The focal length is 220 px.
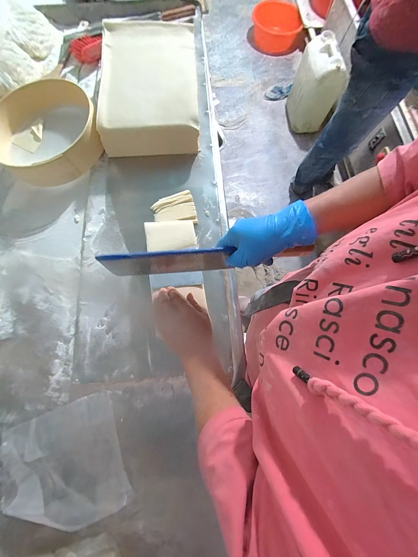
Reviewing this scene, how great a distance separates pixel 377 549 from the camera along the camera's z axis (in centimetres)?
11.5

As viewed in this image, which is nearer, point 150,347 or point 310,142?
point 150,347

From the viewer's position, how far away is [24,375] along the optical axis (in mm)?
502

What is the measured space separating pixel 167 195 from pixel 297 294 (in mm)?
482

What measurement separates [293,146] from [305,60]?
1.725 feet

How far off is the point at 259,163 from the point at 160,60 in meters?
1.304

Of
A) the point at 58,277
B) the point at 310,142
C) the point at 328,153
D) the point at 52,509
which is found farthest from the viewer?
the point at 310,142

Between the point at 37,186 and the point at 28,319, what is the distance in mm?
375

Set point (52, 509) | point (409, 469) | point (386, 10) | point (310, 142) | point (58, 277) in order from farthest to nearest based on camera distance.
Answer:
1. point (310, 142)
2. point (386, 10)
3. point (58, 277)
4. point (52, 509)
5. point (409, 469)

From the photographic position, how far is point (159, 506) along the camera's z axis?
43.6 centimetres

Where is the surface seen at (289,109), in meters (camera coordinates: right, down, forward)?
(0.654, -1.370, 1.801)

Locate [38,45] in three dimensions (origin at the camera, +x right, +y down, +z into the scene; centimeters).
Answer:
(-58.1, -79.4, 75.4)

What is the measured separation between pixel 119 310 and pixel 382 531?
513 mm

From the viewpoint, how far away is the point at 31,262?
1.866 feet

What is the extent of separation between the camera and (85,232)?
0.573 meters

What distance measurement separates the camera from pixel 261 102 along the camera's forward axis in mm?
1974

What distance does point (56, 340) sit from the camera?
52.3 centimetres

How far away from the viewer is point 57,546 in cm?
42.1

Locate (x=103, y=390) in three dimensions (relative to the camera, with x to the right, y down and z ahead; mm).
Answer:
(-233, 248, 491)

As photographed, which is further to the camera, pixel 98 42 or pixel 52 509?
pixel 98 42

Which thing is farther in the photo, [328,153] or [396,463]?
[328,153]

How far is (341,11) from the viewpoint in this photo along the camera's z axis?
5.166ft

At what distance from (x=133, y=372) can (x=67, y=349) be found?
173 millimetres
